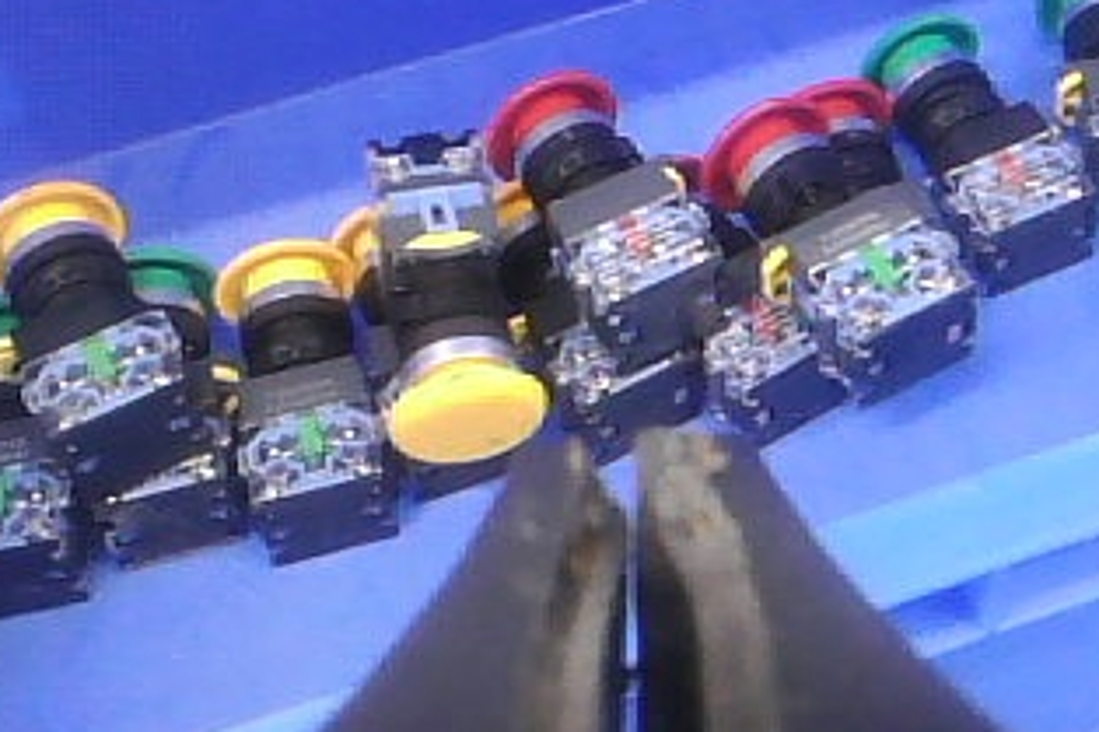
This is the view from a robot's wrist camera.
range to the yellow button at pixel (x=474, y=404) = 40.0 cm.
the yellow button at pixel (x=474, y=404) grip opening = 3.7 cm.
